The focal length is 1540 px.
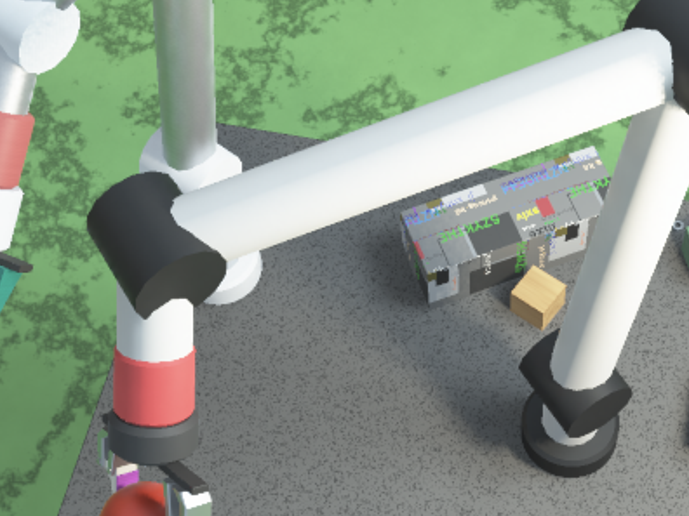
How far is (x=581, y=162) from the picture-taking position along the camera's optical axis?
1.445 metres

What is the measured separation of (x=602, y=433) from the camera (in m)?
1.351

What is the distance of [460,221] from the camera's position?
142.4 cm

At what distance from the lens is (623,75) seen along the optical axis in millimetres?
925

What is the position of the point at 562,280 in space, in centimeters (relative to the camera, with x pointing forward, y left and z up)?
(146.7, -20.8, -2.1)

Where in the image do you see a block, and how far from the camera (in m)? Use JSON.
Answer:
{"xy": [538, 297], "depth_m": 1.419}

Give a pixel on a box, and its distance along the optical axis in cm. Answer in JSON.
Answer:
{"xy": [505, 226], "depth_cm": 141.7}

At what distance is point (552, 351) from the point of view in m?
1.270

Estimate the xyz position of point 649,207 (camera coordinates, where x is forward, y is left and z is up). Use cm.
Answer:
(104.3, -20.7, 3.4)

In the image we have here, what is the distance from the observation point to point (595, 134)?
2337mm

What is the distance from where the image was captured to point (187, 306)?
0.982 meters

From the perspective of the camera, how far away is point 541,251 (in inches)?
56.60
